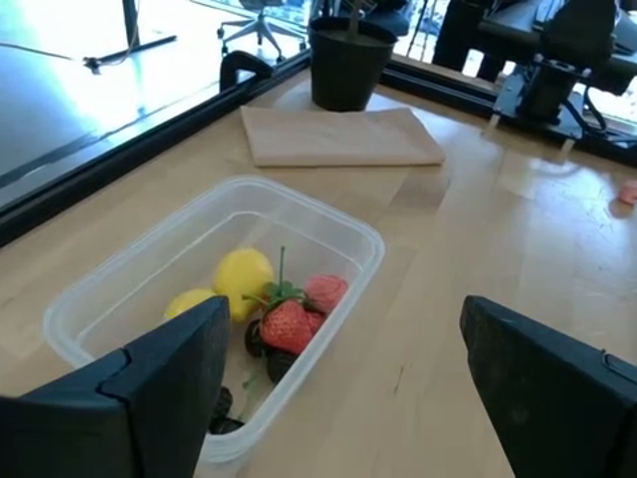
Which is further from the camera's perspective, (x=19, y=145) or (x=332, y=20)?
(x=19, y=145)

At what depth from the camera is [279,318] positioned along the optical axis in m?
0.268

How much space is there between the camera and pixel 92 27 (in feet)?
8.982

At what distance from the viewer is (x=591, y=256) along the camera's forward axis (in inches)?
17.57

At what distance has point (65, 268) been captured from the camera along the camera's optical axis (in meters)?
0.317

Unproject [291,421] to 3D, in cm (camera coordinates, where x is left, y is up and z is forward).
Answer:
(1.7, -11.2, 26.2)

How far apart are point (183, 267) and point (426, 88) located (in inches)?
21.36

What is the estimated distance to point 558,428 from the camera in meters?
0.069

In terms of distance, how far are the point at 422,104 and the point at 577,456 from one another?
0.659m

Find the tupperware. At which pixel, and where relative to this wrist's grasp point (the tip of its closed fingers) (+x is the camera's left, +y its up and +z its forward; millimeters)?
(124, 287), offset (112, -7, 121)

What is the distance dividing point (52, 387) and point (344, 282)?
0.767ft

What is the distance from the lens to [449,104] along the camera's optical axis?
2.211ft

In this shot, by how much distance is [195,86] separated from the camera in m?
2.377

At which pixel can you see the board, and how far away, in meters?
(339, 136), 0.524 meters

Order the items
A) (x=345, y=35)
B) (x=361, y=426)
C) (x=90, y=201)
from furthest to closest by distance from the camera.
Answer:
(x=345, y=35) → (x=90, y=201) → (x=361, y=426)

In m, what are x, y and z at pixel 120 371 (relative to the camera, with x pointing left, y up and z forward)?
(0.032, -0.021, 0.066)

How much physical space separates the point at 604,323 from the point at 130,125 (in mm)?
2049

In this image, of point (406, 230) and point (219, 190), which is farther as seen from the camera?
point (406, 230)

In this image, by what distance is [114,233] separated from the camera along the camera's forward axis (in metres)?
0.354
